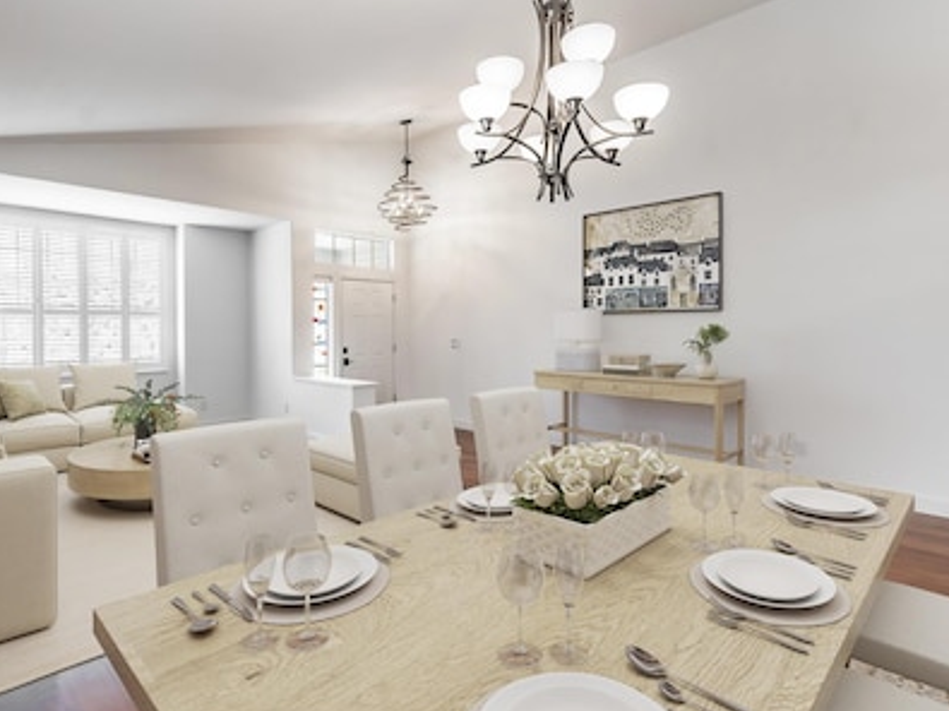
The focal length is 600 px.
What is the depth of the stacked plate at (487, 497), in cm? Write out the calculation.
Opposite edges: (455, 499), (513, 499)
True size across the line of sight ≈ 16.7 cm
Size in the image = 513 - 455 = 58 px
Depth = focal length · true size / size in the image = 600 · 16.7 / 58 = 172.8 cm
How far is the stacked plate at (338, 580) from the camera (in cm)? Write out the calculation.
Opposite edges: (240, 587), (382, 565)
True size across the line of sight ≈ 29.6 cm
Size in the image = √((382 - 240)² + (587 - 565)²) = 144 px
Depth = focal length · true size / size in the image = 600 · 29.6 / 144 = 123.3 cm
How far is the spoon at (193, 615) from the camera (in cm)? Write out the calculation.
Opposite edges: (176, 596), (201, 637)
True size across the line of sight ≈ 8.7 cm
Size in the image = √((201 - 176)² + (637 - 596)²) = 48 px
Depth = focal length · true size / size in the image = 600 · 8.7 / 48 = 108.8 cm
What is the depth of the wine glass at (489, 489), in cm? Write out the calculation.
Opposite edges: (476, 456), (487, 521)
True size across the line of sight ≈ 18.6 cm
Size in the image = √((487 - 476)² + (521 - 456)²) = 66 px
Depth = focal length · true size / size in the image = 600 · 18.6 / 66 = 169.1 cm
